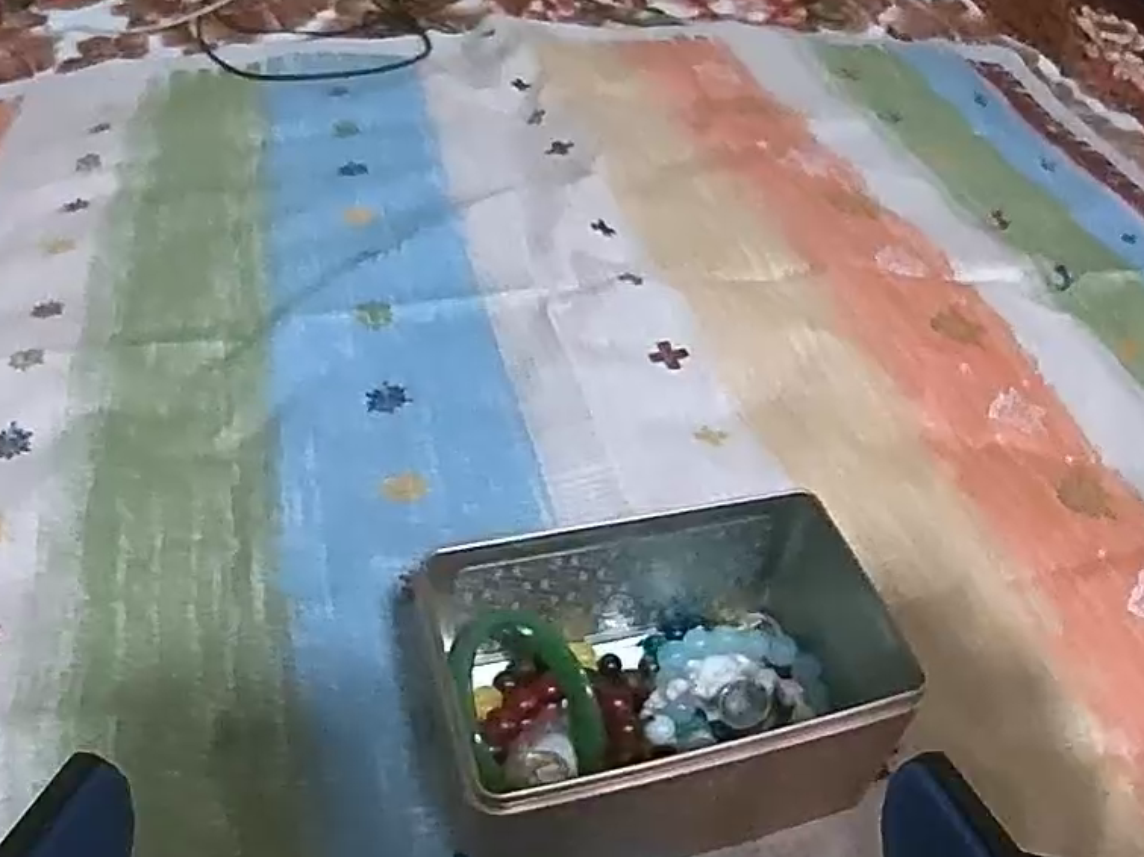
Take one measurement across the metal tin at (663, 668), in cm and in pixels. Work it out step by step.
Real span ~ 11.4 cm
Edge pixels: (627, 521), (708, 850)
Apparent span = sqrt((708 - 627)**2 + (850 - 521)**2) = 339 px
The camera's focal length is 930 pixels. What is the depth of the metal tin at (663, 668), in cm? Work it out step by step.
Depth = focal length * real span / apparent span = 930 * 11.4 / 339 = 31.3 cm
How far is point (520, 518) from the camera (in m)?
0.39
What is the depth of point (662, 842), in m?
0.27
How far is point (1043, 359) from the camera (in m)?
0.49
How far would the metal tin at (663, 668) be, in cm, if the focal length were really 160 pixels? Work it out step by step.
Depth = focal length * real span / apparent span = 160 * 11.4 / 339 = 5.4 cm
